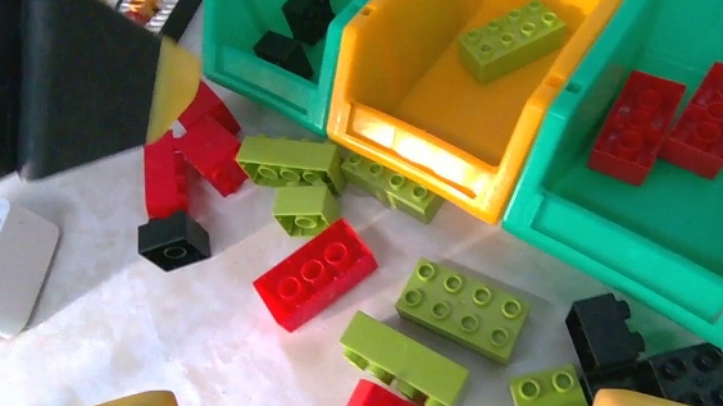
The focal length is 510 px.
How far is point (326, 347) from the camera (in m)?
0.285
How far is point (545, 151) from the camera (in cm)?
23.7
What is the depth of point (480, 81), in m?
0.340
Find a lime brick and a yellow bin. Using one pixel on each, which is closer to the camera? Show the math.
Lime brick: at (430, 379), depth: about 23.6 cm
Yellow bin: at (410, 110), depth: about 34.3 cm
Compare the depths: 23.6 < 34.3
Closer: lime brick
